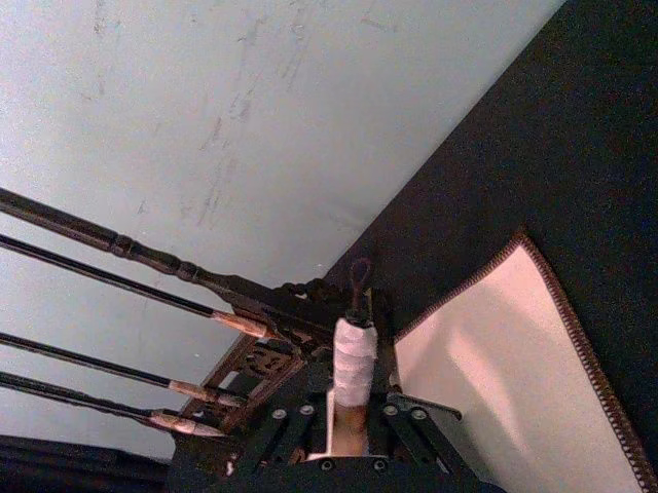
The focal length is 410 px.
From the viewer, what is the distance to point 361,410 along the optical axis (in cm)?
14.1

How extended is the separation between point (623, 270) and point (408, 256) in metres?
0.176

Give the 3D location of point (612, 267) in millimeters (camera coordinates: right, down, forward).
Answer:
(130, 9, 183)

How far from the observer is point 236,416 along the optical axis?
1.308 feet

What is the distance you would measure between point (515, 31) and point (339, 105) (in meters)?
0.144

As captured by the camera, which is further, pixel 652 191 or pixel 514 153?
pixel 514 153

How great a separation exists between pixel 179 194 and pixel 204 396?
0.201 meters

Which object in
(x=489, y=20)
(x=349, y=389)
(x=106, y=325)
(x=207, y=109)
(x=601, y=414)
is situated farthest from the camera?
(x=106, y=325)

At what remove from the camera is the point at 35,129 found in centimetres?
36.4

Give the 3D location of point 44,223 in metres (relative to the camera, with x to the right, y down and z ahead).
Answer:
(-0.157, -0.013, 0.224)

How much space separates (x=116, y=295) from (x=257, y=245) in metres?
0.221

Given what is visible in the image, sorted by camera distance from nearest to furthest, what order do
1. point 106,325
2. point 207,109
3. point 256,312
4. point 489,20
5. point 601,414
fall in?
point 601,414 < point 256,312 < point 489,20 < point 207,109 < point 106,325

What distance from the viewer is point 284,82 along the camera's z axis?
0.332 meters

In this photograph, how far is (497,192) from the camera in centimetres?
27.1

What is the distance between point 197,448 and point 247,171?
0.296m

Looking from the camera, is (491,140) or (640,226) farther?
(491,140)

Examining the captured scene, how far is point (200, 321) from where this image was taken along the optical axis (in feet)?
1.898

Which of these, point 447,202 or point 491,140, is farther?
point 447,202

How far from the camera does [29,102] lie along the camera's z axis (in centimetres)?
34.6

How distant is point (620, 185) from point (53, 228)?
298mm

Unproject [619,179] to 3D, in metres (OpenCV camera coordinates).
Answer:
(0.142, -0.033, 0.195)

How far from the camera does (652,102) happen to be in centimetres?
19.4

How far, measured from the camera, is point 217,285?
0.258 m
